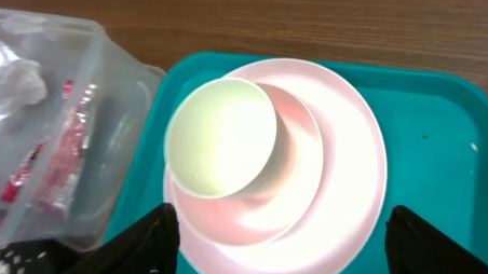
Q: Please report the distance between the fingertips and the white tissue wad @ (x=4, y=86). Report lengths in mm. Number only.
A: 401
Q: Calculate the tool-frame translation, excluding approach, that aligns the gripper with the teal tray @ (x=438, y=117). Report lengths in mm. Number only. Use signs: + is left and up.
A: (-118, -54)
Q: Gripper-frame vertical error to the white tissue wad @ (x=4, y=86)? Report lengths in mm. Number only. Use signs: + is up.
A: -72
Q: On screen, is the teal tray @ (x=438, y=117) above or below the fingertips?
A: above
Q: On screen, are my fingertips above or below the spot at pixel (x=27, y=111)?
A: below
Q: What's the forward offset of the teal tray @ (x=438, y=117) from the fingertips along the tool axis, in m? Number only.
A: 0.163
